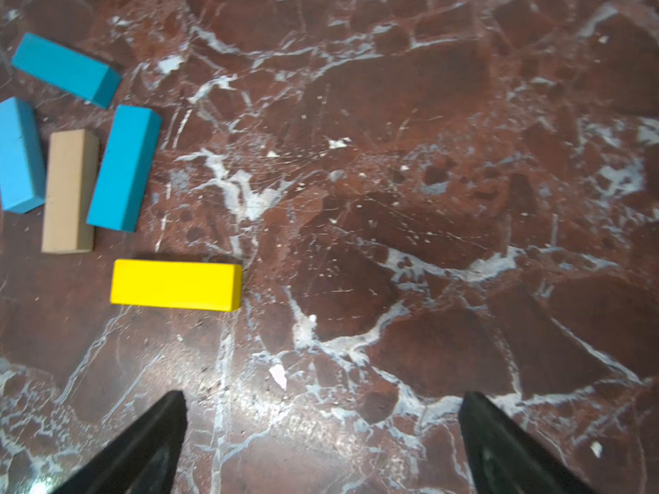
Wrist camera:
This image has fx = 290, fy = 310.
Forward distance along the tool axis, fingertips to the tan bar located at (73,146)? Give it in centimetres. Something like 17cm.
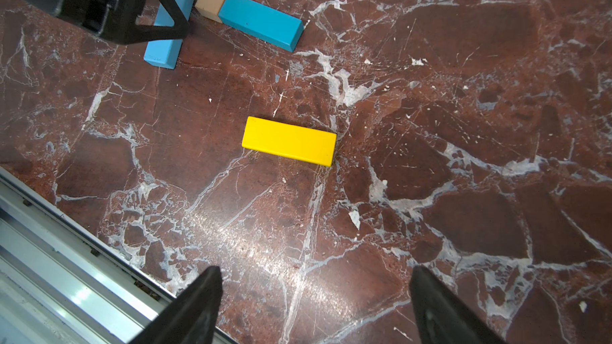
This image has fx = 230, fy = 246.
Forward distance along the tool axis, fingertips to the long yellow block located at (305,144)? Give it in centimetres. Something like 13cm.
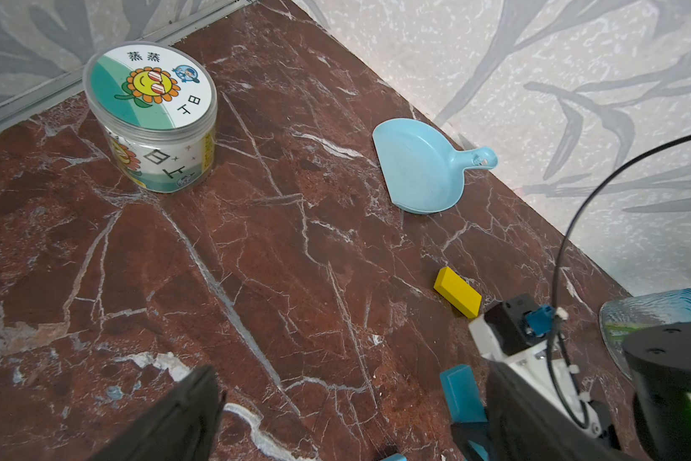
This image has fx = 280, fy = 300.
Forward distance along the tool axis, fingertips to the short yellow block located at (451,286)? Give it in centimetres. Something like 22cm.
